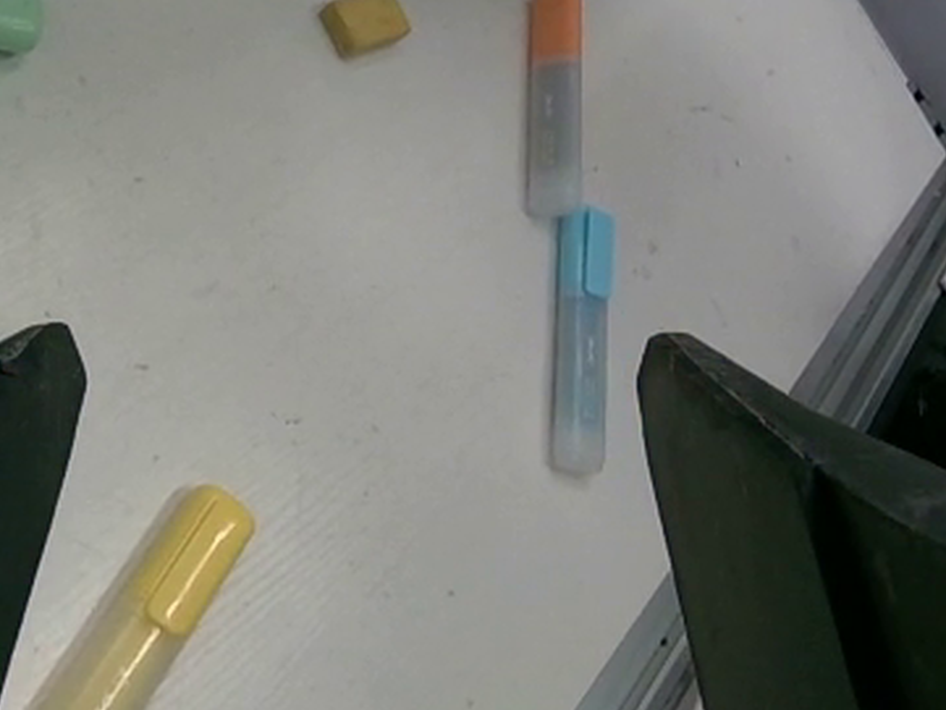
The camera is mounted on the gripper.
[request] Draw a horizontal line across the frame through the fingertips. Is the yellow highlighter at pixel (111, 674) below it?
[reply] yes
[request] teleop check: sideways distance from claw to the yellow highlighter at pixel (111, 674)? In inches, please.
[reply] 2.8 left
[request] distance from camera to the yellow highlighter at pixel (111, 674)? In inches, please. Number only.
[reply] 11.1
